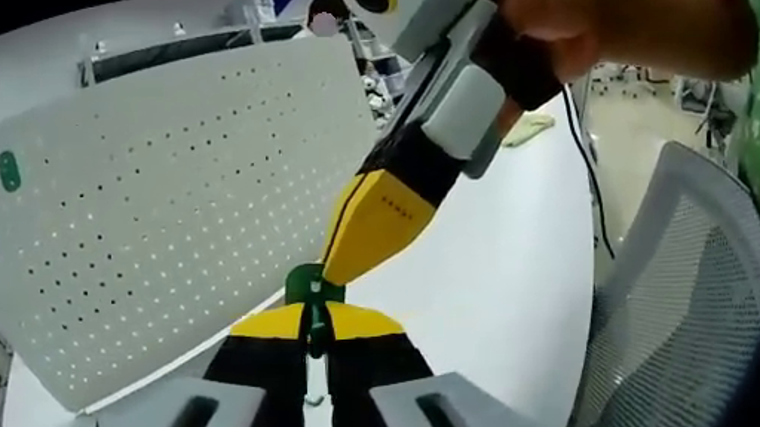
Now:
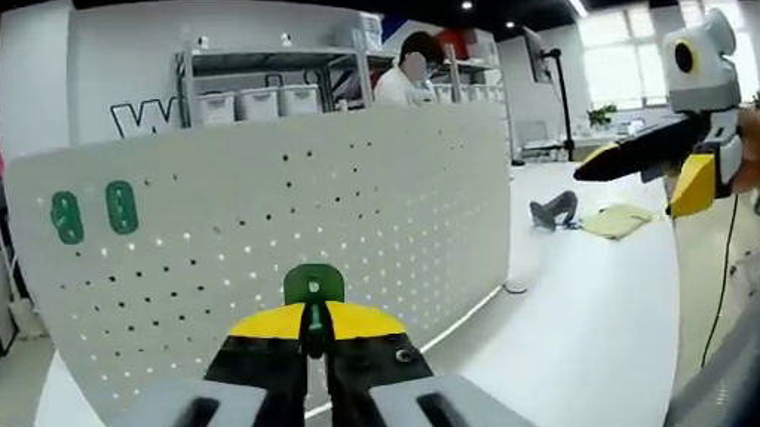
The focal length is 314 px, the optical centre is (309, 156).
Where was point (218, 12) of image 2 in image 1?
[113, 15]
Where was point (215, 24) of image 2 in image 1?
[114, 29]
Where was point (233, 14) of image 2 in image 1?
[127, 14]
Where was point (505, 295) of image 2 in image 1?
hidden
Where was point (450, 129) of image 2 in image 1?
[278, 62]
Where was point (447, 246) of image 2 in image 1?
[300, 168]
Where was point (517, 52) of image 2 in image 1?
hidden
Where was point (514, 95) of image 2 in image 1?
hidden
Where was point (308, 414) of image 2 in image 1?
[205, 345]
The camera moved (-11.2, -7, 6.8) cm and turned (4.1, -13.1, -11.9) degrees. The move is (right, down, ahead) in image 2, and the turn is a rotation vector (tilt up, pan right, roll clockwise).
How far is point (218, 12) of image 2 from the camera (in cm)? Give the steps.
Match in image 1: (113, 15)
Lens distortion: too large to triangulate
Depth by eye ≈ 267.6 cm
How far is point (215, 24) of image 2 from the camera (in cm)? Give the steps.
Match in image 1: (114, 29)
Lens distortion: too large to triangulate
Depth by eye ≈ 266.1 cm
